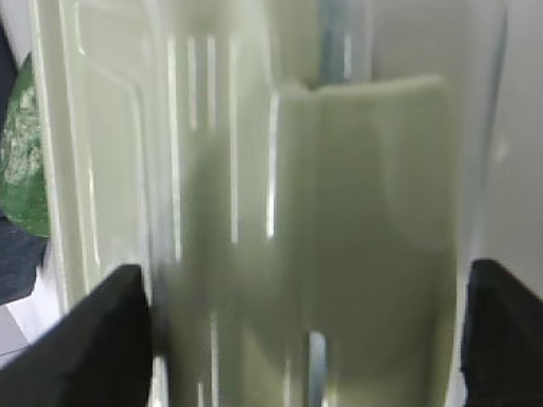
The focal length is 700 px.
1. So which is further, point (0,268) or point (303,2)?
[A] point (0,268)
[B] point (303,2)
A
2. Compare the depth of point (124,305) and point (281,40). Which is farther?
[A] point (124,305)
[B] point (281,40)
A
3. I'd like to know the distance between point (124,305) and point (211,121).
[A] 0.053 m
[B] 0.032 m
B
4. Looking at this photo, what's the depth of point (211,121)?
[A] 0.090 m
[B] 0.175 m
A
